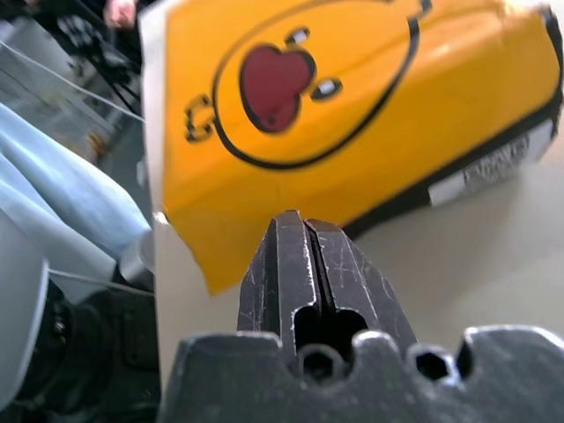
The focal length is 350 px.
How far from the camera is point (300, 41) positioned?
13.6 cm

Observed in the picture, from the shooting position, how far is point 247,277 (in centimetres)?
7.3

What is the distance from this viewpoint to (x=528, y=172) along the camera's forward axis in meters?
0.143

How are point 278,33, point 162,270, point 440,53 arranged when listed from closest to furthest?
1. point 440,53
2. point 278,33
3. point 162,270

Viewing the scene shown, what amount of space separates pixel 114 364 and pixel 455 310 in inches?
11.81

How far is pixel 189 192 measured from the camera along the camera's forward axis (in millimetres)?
126

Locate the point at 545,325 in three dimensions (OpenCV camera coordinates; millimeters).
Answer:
(92, 39, 118)

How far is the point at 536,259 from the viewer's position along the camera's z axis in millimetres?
129

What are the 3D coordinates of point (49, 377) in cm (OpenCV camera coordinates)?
(-19.3, 14.1, 29.2)

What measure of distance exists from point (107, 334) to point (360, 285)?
0.324 m

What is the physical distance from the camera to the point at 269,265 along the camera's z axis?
7.0 cm

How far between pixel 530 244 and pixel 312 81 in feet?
0.340

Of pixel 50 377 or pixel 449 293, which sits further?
pixel 50 377

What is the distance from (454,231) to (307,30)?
4.01 inches

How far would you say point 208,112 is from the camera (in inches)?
5.56

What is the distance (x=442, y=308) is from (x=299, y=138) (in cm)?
8.6

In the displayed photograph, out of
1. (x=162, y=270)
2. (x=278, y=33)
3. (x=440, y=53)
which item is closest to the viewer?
(x=440, y=53)

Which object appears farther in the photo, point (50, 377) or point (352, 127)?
point (50, 377)

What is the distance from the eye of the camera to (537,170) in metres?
0.142

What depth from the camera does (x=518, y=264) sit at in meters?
0.131

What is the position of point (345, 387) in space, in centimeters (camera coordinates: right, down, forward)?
(0.9, 2.3, 4.5)
